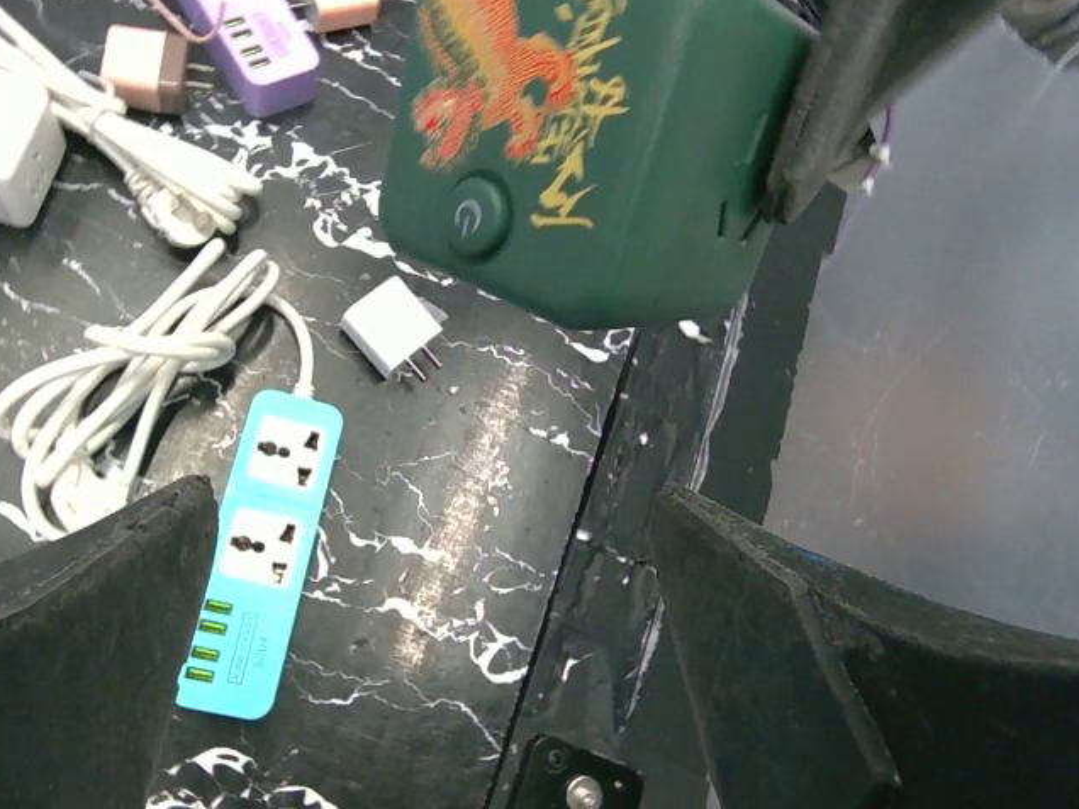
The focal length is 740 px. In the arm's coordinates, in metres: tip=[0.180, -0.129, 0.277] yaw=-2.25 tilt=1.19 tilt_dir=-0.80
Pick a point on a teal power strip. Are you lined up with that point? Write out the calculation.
Teal power strip: pixel (255, 572)
Going straight down, the gripper lands at: (306, 577)
Offset right in the image ≈ -0.024 m
Offset up in the image ≈ 0.001 m
Image right, in the arm's axes = (cos(yaw), sin(yaw)) = (cos(-2.25), sin(-2.25)) = (-0.628, -0.778)
Image up, in the arm's axes = (-sin(yaw), cos(yaw)) = (0.778, -0.628)
Move = offset right × image right + offset up × image up = -0.024 × (-0.628, -0.778) + 0.001 × (0.778, -0.628) = (0.016, 0.018) m
Target = tip + move = (0.180, -0.129) + (0.016, 0.018) = (0.196, -0.111) m
Distance to move = √(0.016² + 0.018²) = 0.024 m
Lined up (within 0.02 m)? 0.024 ≥ 0.02, so no
